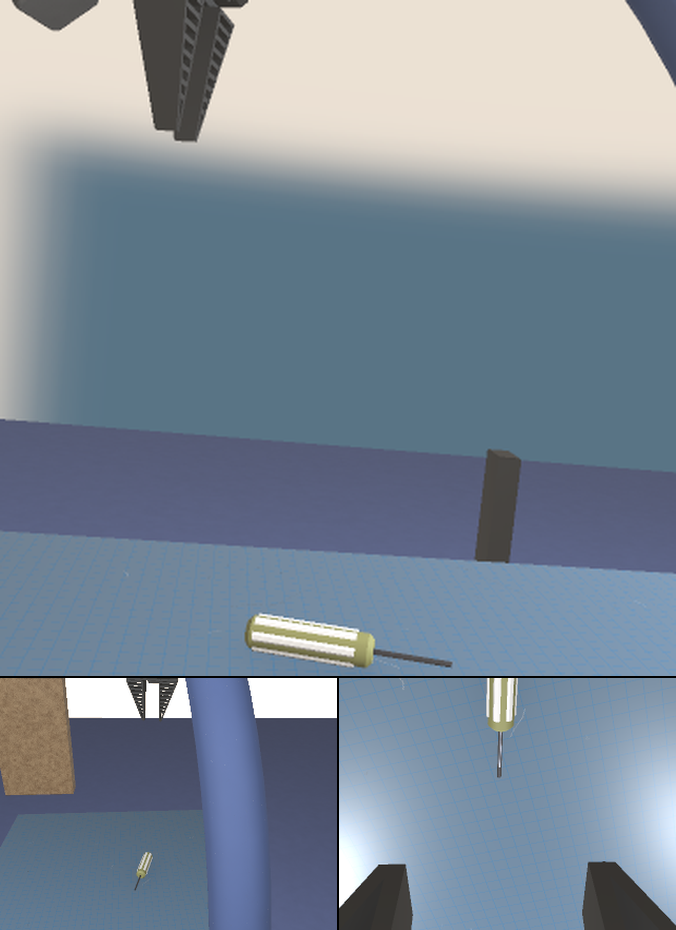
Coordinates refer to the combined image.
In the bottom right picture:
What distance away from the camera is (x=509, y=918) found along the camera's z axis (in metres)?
0.550

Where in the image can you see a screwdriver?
(502,681)

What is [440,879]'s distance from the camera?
51.3 cm

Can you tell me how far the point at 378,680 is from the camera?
38.6cm

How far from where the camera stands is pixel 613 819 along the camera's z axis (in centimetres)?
47.2

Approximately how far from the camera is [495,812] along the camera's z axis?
18.28 inches

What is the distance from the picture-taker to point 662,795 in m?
0.457

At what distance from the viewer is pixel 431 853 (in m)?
0.492

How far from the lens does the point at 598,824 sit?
0.475 m
